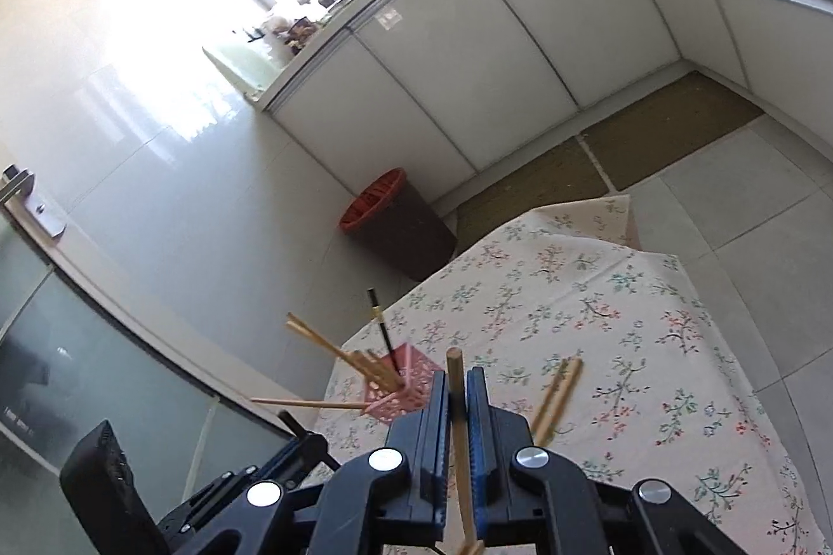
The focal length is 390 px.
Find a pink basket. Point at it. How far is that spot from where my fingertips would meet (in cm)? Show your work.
Where the fingertips would meet: at (461, 395), depth ~ 12.9 cm
Pink basket: at (418, 367), depth ~ 42.3 cm
Forward = object depth - fingertip depth = 42.3 - 12.9 = 29.4 cm
Right of the fingertips ~ -4.6 cm
Down from the fingertips ~ 5.1 cm
Total distance = sqrt(forward**2 + right**2 + down**2) = sqrt(29.4**2 + (-4.6)**2 + 5.1**2) = 30.2 cm
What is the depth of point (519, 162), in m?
1.248
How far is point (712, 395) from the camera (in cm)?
27.3
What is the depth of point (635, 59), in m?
0.960
